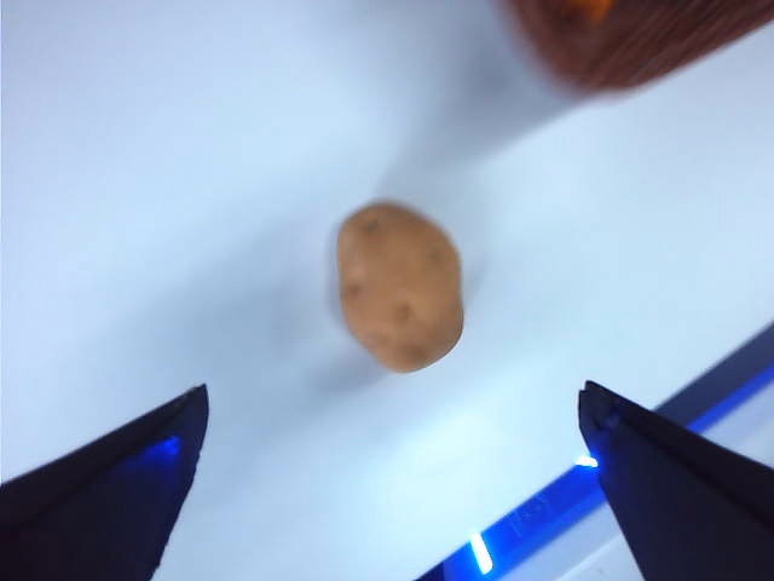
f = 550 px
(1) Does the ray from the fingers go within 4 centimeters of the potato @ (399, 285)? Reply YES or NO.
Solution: YES
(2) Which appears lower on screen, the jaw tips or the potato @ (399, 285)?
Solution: the jaw tips
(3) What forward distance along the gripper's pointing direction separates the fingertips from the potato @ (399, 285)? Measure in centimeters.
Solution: roughly 12.9 centimeters
